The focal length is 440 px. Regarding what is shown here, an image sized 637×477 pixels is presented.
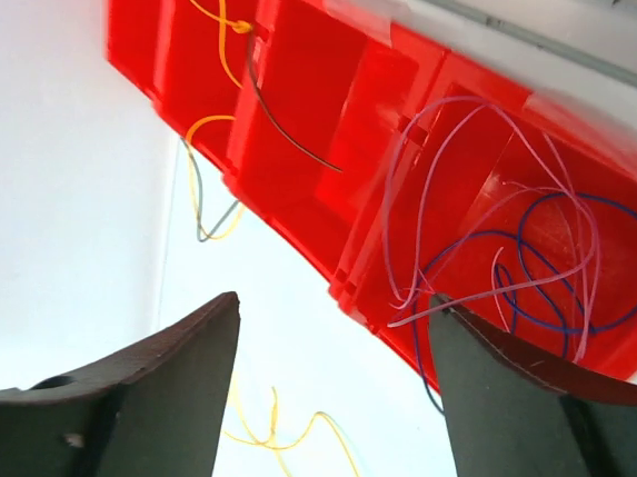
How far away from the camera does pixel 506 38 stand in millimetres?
228

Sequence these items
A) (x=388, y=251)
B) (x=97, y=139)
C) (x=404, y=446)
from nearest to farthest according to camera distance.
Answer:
(x=388, y=251) < (x=404, y=446) < (x=97, y=139)

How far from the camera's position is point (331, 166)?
1.079ft

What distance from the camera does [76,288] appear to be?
1.924 feet

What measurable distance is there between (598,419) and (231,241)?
44.2cm

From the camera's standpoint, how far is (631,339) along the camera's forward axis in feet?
0.46

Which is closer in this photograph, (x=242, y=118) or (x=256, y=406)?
(x=242, y=118)

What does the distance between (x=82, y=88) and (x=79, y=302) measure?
0.981 ft

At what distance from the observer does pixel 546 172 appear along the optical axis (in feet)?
0.71

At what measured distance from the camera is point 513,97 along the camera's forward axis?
0.485 feet

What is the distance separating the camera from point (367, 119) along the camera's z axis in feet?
0.99

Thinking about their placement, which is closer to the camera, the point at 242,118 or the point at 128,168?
the point at 242,118

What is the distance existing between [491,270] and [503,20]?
0.14 metres

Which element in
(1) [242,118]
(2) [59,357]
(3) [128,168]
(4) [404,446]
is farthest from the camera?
(2) [59,357]

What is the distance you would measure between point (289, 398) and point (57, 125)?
0.37 m

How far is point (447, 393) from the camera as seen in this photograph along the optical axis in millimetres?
119

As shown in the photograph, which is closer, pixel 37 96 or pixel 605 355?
pixel 605 355

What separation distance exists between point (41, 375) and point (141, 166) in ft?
1.17

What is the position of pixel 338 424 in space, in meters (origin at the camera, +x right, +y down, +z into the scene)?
(0.018, 0.168, 0.388)

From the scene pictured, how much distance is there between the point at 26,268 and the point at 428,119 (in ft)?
1.75

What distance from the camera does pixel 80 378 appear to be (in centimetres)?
7.6

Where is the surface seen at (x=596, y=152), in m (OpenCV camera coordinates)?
(0.088, -0.027, 0.133)

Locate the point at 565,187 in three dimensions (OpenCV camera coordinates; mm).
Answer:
(122, -25, 210)
